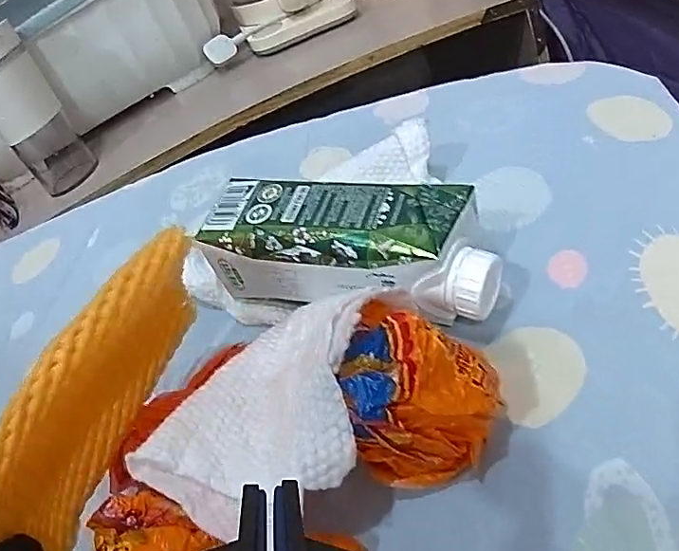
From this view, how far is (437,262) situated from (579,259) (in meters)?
0.080

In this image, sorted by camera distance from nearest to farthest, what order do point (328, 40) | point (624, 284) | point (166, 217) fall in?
point (624, 284) → point (166, 217) → point (328, 40)

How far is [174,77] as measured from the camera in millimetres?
673

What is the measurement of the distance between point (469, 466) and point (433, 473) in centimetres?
1.6

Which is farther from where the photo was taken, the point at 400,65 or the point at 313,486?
the point at 400,65

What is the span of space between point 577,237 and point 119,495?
0.755ft

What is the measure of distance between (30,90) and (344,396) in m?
0.532

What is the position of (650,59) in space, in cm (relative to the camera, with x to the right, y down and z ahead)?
(34.9, -25.0, 56.2)

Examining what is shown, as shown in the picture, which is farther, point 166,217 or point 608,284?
point 166,217

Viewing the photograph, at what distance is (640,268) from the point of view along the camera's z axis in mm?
241

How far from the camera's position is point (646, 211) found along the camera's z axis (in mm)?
264

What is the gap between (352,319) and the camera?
18.8 centimetres

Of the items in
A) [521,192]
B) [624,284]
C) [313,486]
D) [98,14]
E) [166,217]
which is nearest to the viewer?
[313,486]

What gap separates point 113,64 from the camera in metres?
0.623

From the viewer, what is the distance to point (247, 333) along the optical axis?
28.9cm

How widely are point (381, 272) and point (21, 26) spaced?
1.829ft

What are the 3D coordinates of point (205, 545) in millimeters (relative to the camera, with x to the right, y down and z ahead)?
(-43, 89, 176)

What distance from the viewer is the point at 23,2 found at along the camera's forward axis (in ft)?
1.893

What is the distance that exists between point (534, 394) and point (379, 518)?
7.6 cm

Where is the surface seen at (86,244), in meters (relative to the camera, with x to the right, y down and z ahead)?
(-0.191, -0.028, 0.421)

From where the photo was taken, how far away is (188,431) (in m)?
0.195

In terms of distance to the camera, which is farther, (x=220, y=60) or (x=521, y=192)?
(x=220, y=60)

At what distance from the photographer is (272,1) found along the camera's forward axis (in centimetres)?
66.2
